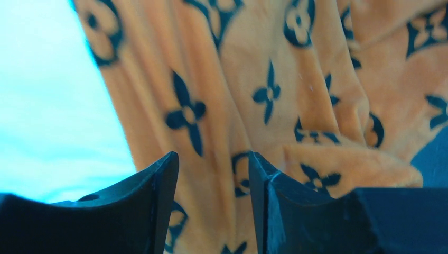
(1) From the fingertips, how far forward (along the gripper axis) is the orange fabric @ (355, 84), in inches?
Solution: 5.0 inches ahead.
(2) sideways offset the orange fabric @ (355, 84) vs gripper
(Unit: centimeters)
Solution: Estimate: 16.4 centimeters right.
